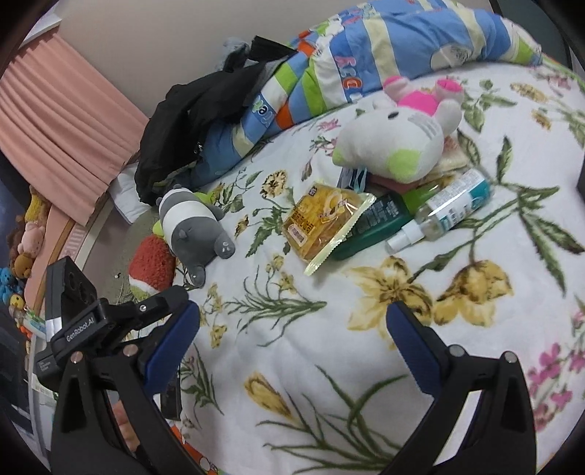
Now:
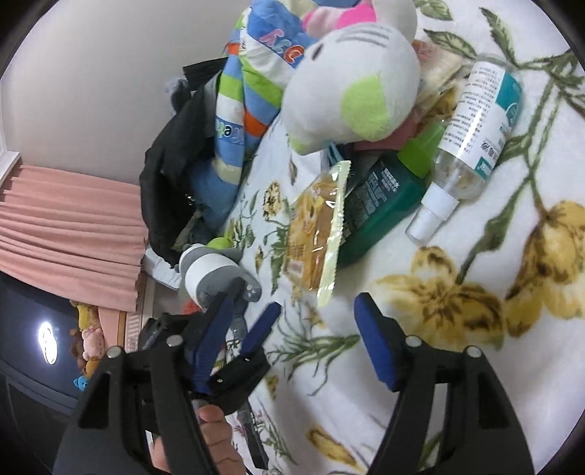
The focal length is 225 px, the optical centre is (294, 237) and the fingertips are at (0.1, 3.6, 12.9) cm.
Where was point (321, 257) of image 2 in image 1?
[325, 242]
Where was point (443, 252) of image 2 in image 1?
[404, 263]
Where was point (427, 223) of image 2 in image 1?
[401, 240]
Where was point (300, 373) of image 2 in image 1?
[256, 325]
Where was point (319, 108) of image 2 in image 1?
[375, 146]
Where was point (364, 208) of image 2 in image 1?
[368, 221]
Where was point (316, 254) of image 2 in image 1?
[320, 238]
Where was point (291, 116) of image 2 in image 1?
[349, 138]
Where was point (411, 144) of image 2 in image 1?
[410, 194]
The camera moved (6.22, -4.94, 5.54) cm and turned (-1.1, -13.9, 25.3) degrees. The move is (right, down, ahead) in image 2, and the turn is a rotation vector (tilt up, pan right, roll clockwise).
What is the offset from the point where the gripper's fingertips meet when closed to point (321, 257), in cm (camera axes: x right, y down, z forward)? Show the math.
Same point in image 1: (325, 242)
Lens distortion: small
Without the rotation = (325, 242) rotated by (1.1, 13.9, -25.3) degrees = (380, 211)
Parallax in x = 380 - 321 = 59 px
Pixels from centre = 380 - 294 = 86 px
Depth = (focal length * move right - pixels from centre * move ahead) / parallax = (225 * 6.22 - 86 * 5.54) / 59 = (1399.5 - 476.44) / 59 = 923.06 / 59 = 15.6 cm
Right of the camera = (x - centre x) * depth / focal length = (321 - 294) * 15.6 / 225 = 1.9 cm
Down from the camera = (y - centre y) * depth / focal length = (257 - 237) * 15.6 / 225 = 1.4 cm
From the fingertips = (right, down, depth) - fingertips = (1.9, 1.4, 15.6) - (0.1, 3.6, 12.9) = (1.8, -2.2, 2.7) cm
Would the fingertips close on that exact spot? no
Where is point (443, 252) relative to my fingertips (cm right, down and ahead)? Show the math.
Same point in image 1: (404, 263)
Lens distortion: too large to triangulate
Depth ~ 12.3 cm
Right of the camera ~ 9.7 cm
Down from the camera ~ 1.0 cm
From the fingertips = (right, down, depth) - fingertips = (9.7, 1.0, 12.3) - (0.1, 3.6, 12.9) = (9.6, -2.6, -0.6) cm
Would the fingertips close on that exact spot? no
